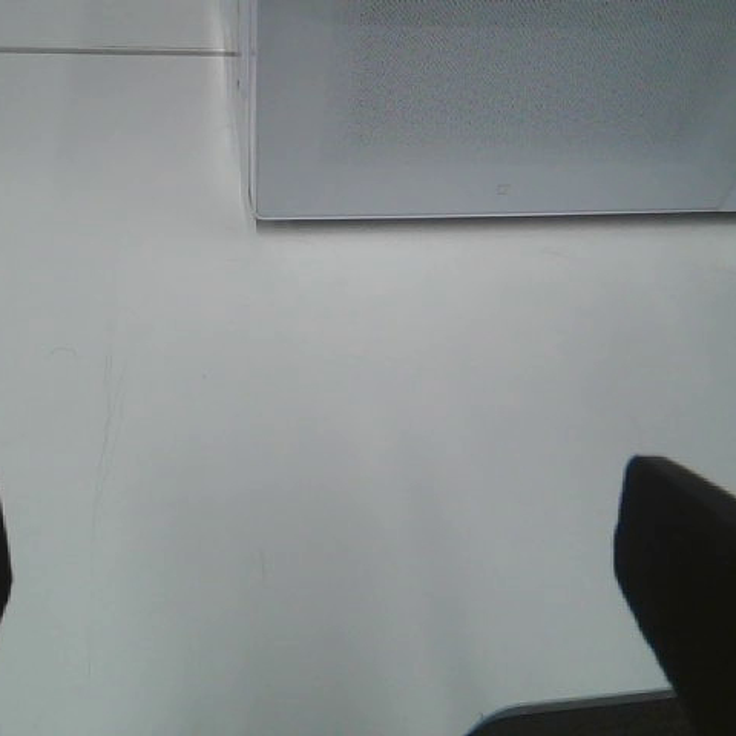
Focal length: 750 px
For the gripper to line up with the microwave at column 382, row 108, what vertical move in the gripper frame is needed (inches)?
Offset is 1.4 inches up.
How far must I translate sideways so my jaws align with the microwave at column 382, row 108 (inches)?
It comes to 1.8 inches right.
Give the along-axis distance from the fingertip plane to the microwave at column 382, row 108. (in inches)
The microwave at column 382, row 108 is 15.6 inches ahead.
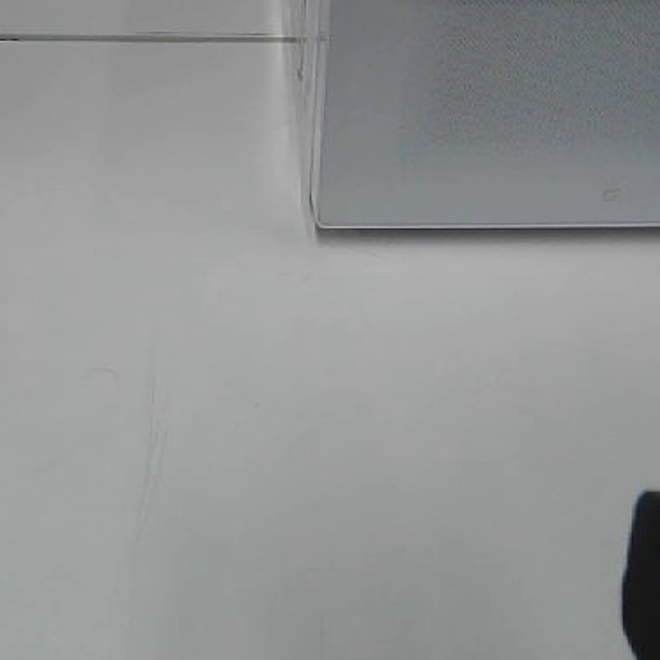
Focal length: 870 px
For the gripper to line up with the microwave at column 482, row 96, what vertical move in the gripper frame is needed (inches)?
Offset is 1.3 inches up.
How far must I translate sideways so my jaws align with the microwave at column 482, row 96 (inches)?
It comes to 4.3 inches right.
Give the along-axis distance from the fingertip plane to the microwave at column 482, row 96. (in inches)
The microwave at column 482, row 96 is 15.2 inches ahead.
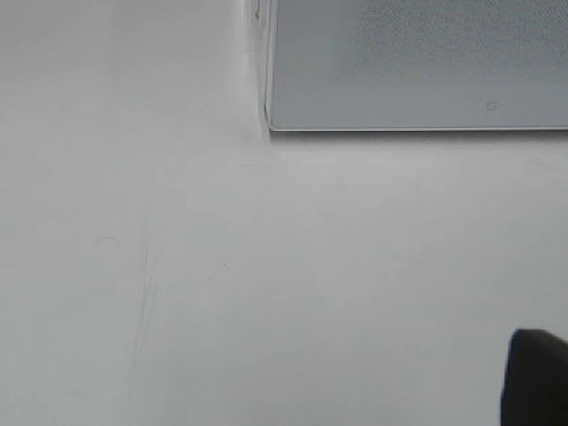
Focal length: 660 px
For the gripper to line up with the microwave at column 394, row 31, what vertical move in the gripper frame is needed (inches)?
Offset is 1.3 inches up.
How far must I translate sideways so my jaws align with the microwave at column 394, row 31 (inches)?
It comes to 4.3 inches right.
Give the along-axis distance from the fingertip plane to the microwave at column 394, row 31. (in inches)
The microwave at column 394, row 31 is 15.3 inches ahead.
